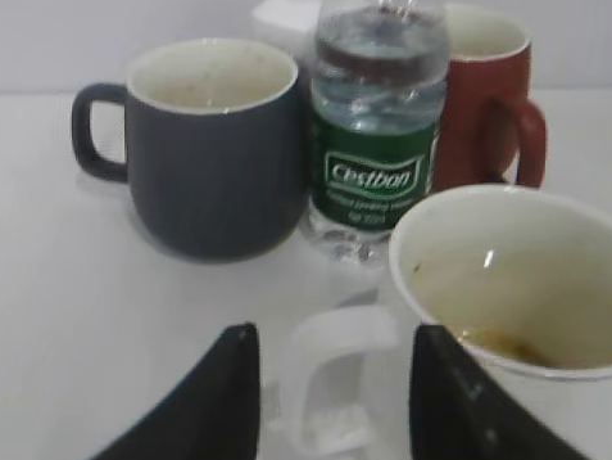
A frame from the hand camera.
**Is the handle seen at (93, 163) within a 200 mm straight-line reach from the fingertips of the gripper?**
No

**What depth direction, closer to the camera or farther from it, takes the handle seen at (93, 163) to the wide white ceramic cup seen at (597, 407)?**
closer

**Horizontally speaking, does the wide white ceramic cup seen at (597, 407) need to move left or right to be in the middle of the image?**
left

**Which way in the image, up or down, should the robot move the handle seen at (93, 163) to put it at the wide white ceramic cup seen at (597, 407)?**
down

